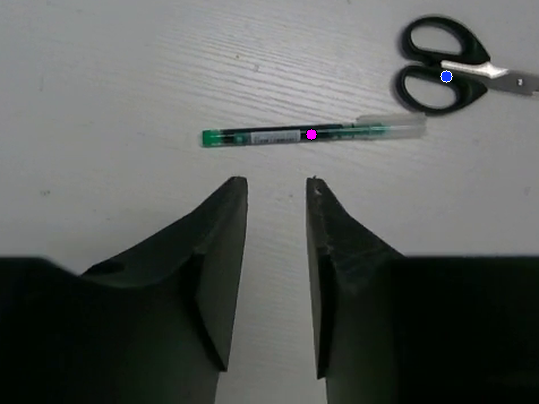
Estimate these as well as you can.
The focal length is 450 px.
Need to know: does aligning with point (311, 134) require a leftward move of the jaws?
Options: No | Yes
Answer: No
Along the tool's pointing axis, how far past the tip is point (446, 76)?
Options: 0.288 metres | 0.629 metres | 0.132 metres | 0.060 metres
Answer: 0.132 metres
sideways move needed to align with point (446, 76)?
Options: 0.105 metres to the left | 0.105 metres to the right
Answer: 0.105 metres to the right
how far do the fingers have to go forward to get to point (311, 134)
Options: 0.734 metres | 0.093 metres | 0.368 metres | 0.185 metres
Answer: 0.093 metres
